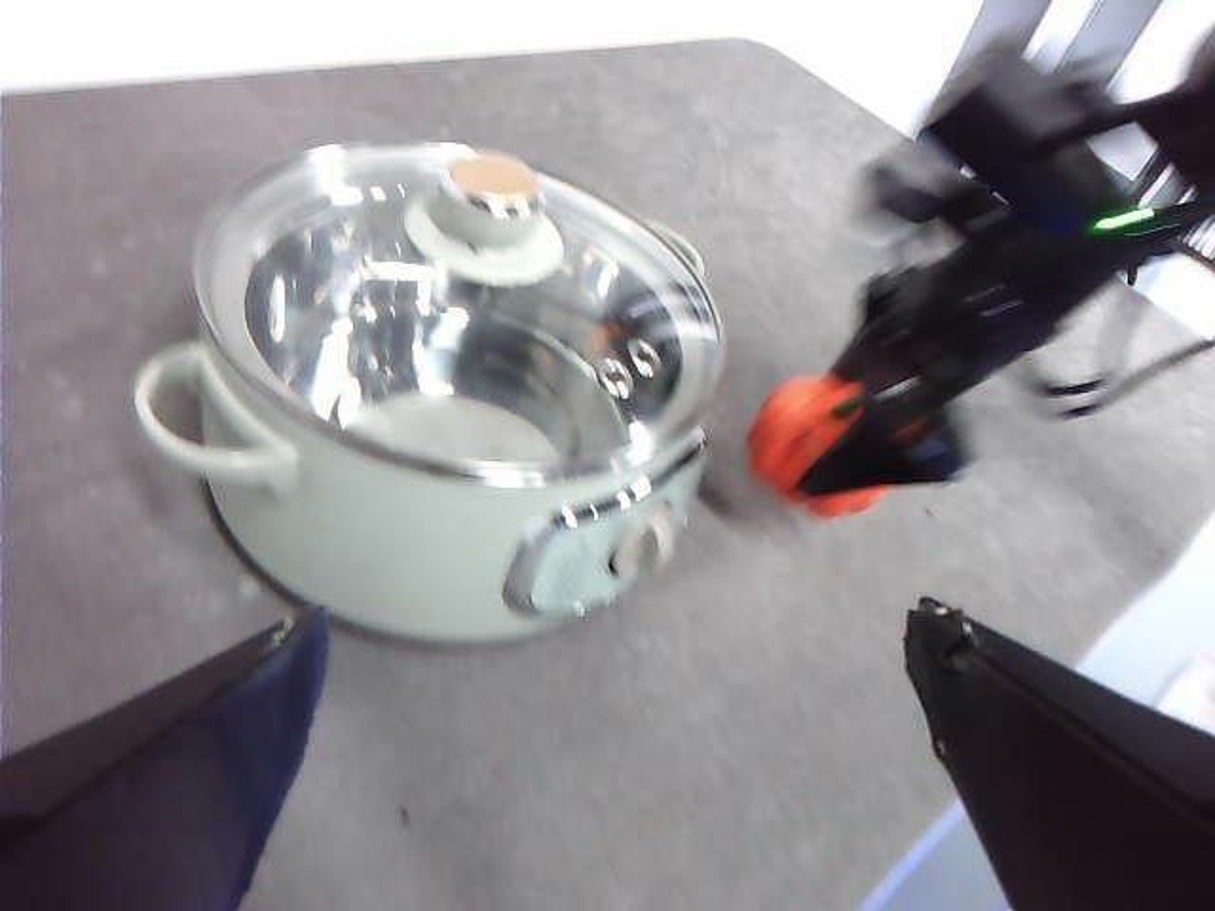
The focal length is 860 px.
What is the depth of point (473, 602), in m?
0.381
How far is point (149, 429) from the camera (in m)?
0.327
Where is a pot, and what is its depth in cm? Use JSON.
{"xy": [447, 494], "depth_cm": 33.4}
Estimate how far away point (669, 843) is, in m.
0.389
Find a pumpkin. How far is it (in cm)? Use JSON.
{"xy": [817, 443], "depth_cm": 46.2}
